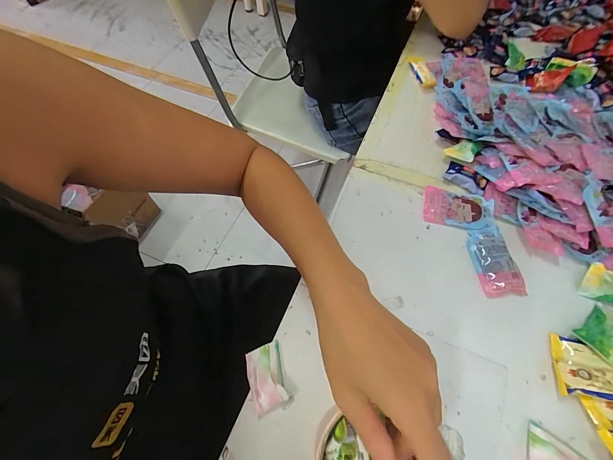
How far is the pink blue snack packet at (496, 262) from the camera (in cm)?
34.1
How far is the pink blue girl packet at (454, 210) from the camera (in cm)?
37.3
